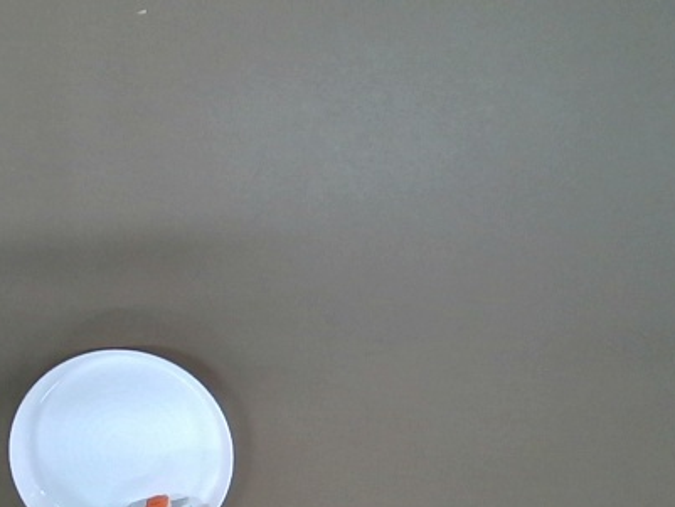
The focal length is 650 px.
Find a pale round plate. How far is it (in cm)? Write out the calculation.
Location: (118, 428)
Endpoints: (10, 453), (231, 453)
Size in pixels = 231 - 10 = 221 px
Actual size: about 18.3 cm
Depth = focal length * actual size / size in pixels = 650 * 18.3 / 221 = 53.8 cm
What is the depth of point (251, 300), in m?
0.525
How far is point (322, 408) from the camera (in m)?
0.546
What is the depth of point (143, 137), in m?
0.496
